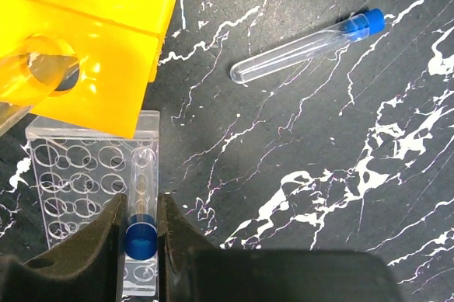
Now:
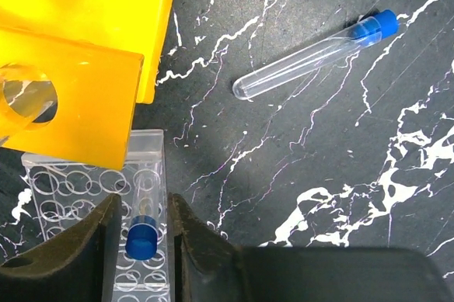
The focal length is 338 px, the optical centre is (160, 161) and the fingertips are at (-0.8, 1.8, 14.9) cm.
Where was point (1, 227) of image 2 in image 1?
out of view
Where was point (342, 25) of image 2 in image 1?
[335, 20]
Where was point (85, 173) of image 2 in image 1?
[85, 148]
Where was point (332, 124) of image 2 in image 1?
[318, 112]
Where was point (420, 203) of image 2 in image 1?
[390, 190]
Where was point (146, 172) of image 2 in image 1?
[142, 150]
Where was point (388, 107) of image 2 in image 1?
[369, 100]
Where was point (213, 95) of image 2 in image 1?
[211, 78]
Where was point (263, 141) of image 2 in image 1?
[254, 125]
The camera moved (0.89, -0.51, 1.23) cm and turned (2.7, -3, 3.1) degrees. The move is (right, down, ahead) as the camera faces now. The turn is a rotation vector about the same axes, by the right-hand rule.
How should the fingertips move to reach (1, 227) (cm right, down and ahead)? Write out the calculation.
In image 1: out of view, so can't triangulate
Depth ≈ 24.6 cm
Right of the camera ≈ -11.7 cm
Down from the camera ≈ 4.9 cm
Offset = (right, down, depth) − fingertips = (-11.7, 4.9, 24.6) − (-0.8, 1.8, 14.9) = (-10.9, 3.1, 9.7) cm
Between the fingers? no
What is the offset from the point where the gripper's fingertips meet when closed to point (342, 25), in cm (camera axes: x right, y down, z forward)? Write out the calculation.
In image 1: (335, 20)
Lens distortion: small
Corrected for the turn = (335, 20) rotated by (-2.7, 3, -3.1) degrees = (347, 25)
Disparity in x = 347 − 342 = 5 px, too small to triangulate
Depth ≈ 17.5 cm
Right of the camera ≈ 9.6 cm
Down from the camera ≈ -7.1 cm
Offset = (right, down, depth) − fingertips = (9.6, -7.1, 17.5) − (-0.8, 1.8, 14.9) = (10.4, -8.9, 2.6) cm
Between the fingers? no
